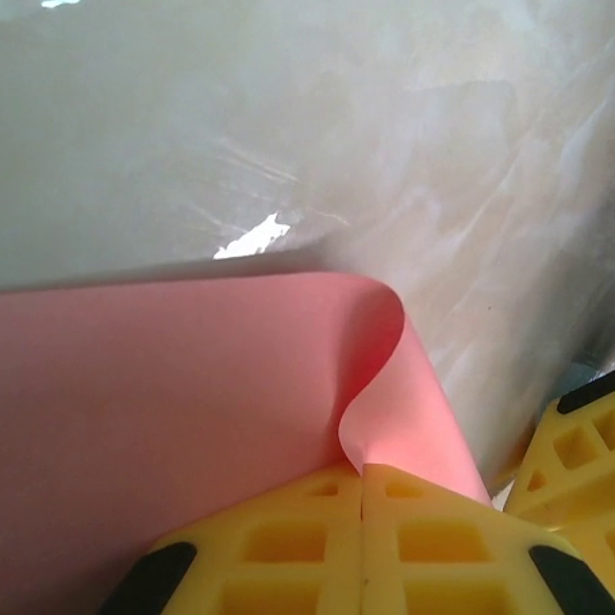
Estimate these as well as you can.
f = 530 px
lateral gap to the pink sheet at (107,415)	left 1 inch
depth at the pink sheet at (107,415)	2 inches
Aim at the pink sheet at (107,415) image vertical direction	up
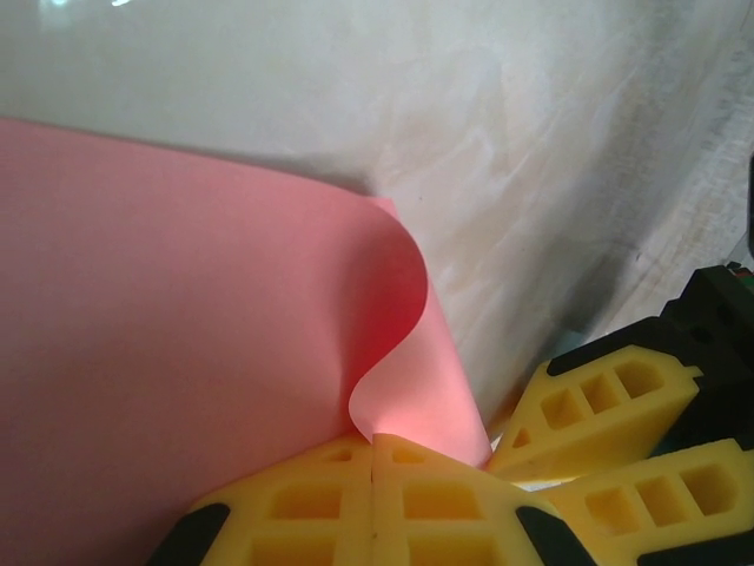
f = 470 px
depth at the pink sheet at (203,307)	2 inches
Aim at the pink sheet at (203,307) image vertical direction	up
